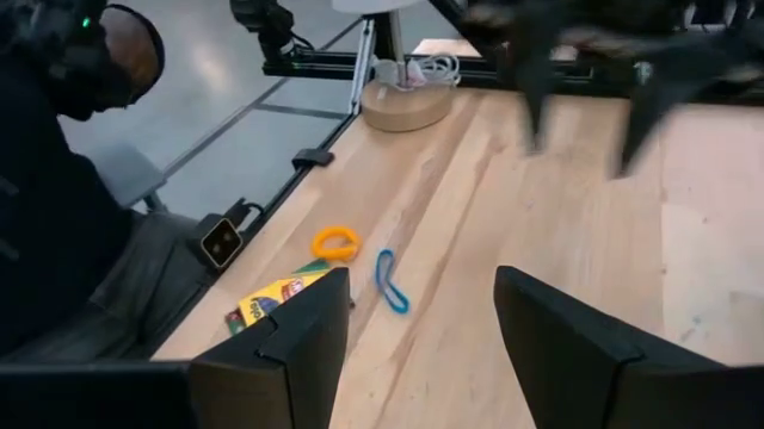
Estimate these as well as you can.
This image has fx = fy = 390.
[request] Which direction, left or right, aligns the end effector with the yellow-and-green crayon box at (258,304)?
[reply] Left.
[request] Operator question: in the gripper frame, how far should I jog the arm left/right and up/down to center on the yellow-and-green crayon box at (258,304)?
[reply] Left: 13.5 cm and down: 16.2 cm.
